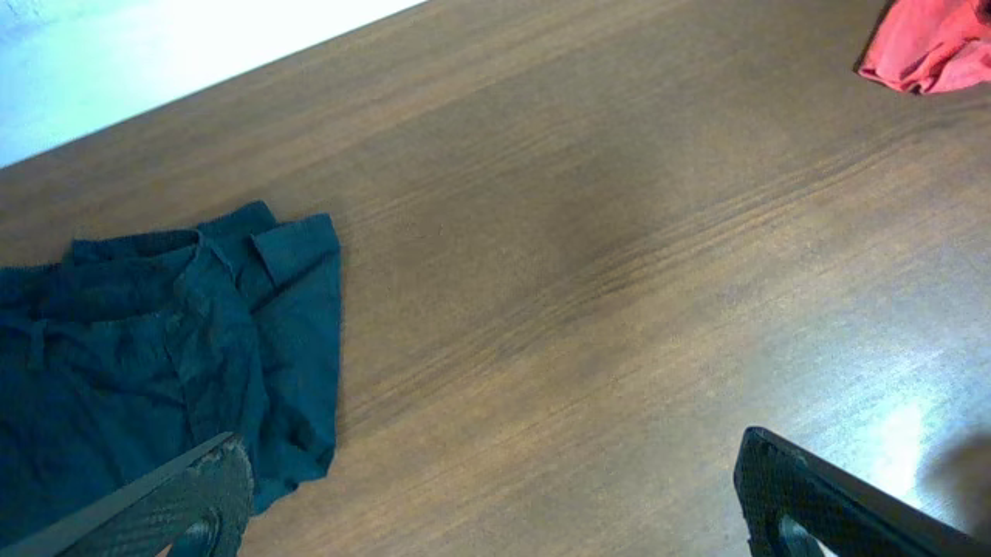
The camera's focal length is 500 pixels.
Prompt: What lateral correction lines the TCP up with the fabric at (171, 334)? Reply in plain English.
Response: About 27.0 cm to the left.

Prompt: By how much should the gripper move forward to bring its tips level with the fabric at (171, 334)? Reply in plain English.
Response: It's 27.9 cm.

